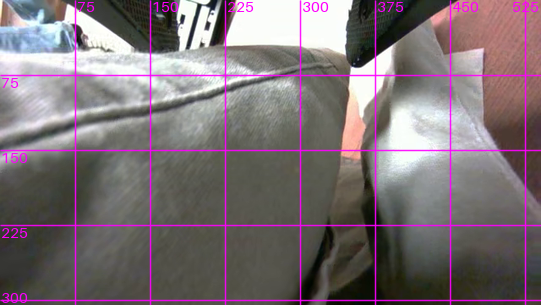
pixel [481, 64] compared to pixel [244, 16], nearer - pixel [481, 64]
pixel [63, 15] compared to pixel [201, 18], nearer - pixel [201, 18]
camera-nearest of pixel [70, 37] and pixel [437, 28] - pixel [437, 28]
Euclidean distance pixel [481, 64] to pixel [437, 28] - 5.6 cm
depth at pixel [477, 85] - 27.1 cm
